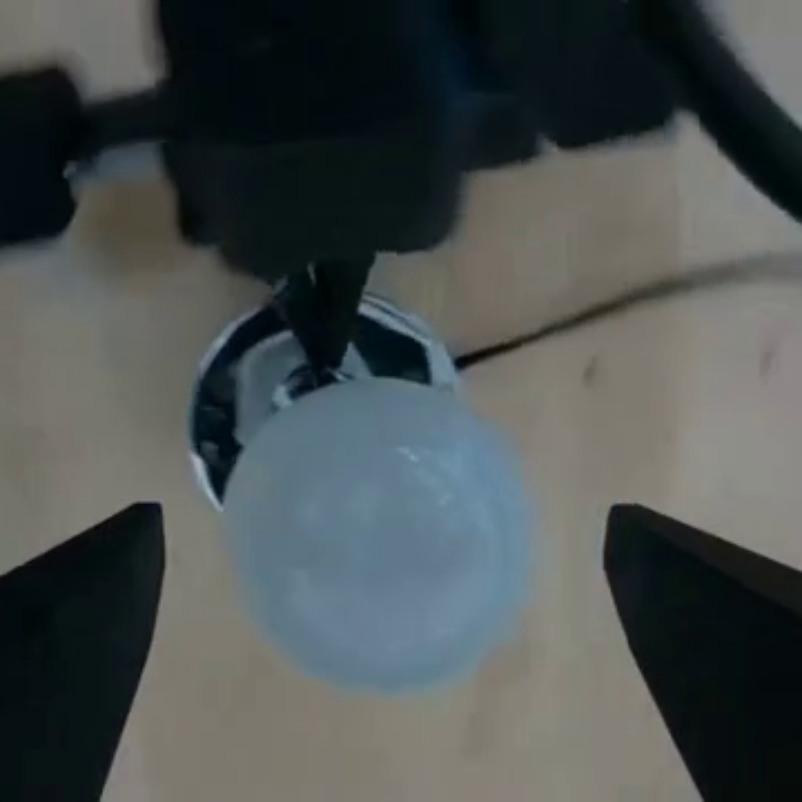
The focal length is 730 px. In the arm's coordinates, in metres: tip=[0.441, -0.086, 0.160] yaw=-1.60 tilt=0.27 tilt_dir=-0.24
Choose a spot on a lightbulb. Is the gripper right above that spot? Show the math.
Lightbulb: pixel (377, 531)
Going straight down, the gripper lands at: (367, 502)
Offset right in the image: about 0.002 m
Offset up in the image: about -0.005 m
Image right, in the arm's axes = (cos(yaw), sin(yaw)) = (cos(-1.60), sin(-1.60)) = (-0.029, -1.000)
Image up, in the arm's axes = (-sin(yaw), cos(yaw)) = (1.000, -0.029)
Move = offset right * image right + offset up * image up = 0.002 * (-0.029, -1.000) + (-0.005) * (1.000, -0.029) = (-0.005, -0.002) m
Target = tip + move = (0.441, -0.086) + (-0.005, -0.002) = (0.436, -0.088) m
Length of the move = sqrt((-0.005)^2 + (-0.002)^2) = 0.005 m
Lined up (within 0.02 m)? 0.005 < 0.02, so yes
